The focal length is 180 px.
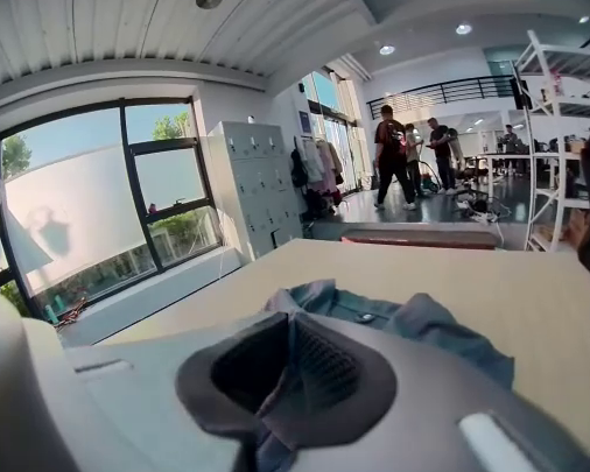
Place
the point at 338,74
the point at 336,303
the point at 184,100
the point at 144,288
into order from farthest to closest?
the point at 338,74, the point at 184,100, the point at 144,288, the point at 336,303

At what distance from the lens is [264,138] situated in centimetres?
197.3

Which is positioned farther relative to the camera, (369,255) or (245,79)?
(245,79)

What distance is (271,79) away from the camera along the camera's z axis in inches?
89.40

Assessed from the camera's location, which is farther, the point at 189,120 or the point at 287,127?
the point at 287,127

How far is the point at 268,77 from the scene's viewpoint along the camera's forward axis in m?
2.263

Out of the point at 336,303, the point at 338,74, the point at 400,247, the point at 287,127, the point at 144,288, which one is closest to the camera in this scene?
the point at 336,303

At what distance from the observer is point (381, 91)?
471.9cm

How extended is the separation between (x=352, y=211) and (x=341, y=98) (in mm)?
4423

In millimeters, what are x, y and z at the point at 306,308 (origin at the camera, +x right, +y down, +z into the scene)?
(21, 134, 313)

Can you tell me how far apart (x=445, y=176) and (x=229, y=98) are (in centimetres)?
411.7

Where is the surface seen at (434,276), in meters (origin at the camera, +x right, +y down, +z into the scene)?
(0.315, 0.096, 0.334)

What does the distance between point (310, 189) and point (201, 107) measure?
2.094 m

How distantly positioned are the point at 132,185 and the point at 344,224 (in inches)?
111.09

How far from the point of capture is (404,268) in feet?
1.312

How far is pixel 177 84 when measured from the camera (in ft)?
4.768

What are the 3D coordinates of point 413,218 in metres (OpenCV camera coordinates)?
(1.642, -0.227, 2.161)

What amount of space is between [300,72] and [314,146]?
1.207 meters

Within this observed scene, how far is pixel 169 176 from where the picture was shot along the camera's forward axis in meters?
1.831

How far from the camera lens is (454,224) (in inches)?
64.96

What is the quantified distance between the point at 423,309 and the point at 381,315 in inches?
3.08

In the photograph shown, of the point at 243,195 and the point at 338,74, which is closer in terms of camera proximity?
the point at 243,195

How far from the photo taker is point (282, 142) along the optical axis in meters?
2.206
